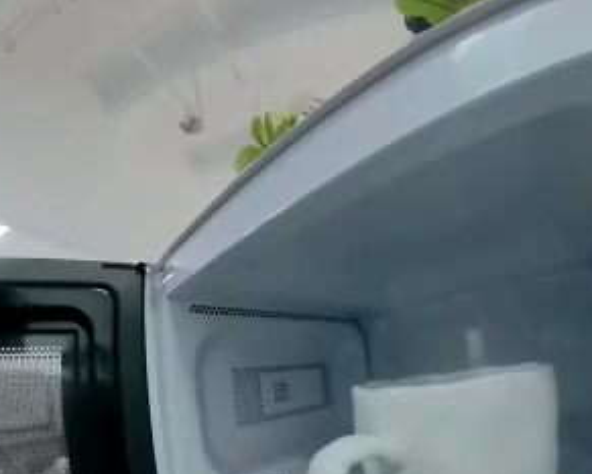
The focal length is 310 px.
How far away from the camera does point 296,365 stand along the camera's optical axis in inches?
12.21

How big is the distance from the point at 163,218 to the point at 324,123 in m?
3.86

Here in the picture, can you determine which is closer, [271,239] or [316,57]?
[271,239]

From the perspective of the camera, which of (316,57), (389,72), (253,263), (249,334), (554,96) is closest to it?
(554,96)

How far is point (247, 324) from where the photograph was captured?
27.4 cm

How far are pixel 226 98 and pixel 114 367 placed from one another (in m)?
3.39

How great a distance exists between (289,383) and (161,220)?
3.69 meters

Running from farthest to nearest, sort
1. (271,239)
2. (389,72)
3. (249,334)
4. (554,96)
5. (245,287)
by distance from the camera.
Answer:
(249,334) > (245,287) > (271,239) > (389,72) > (554,96)

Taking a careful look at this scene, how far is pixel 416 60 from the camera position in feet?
0.32

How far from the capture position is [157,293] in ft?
0.74

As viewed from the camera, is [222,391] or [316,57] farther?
[316,57]

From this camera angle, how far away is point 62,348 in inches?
7.26

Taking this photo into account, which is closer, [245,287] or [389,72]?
[389,72]

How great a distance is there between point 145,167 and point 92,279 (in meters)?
3.63

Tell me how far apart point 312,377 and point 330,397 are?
0.127 feet

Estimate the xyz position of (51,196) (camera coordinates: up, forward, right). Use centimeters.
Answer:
(48.3, 247.2, -215.4)

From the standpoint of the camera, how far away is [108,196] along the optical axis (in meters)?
3.01

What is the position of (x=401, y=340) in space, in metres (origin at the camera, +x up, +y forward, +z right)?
(-0.118, 0.331, 0.125)

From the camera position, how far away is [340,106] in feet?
0.40

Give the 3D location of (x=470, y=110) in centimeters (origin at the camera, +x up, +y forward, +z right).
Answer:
(4.0, 8.5, 5.0)

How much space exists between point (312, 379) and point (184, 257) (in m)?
0.21

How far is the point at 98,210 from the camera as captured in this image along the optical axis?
2902 mm

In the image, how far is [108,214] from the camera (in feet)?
9.85
